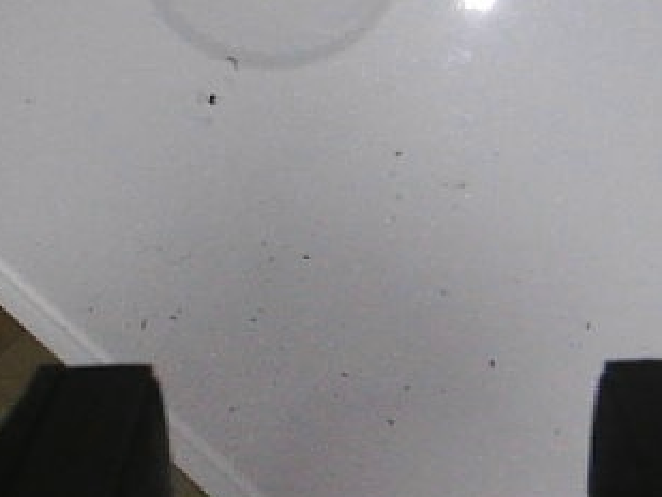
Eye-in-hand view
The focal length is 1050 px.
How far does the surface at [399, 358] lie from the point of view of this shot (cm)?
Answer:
33.0
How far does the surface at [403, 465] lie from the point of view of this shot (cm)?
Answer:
32.1
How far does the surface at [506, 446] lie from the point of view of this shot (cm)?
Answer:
32.4
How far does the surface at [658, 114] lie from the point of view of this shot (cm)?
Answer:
36.1
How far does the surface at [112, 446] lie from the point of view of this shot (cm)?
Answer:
9.8
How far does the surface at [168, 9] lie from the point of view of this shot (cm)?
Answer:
36.4
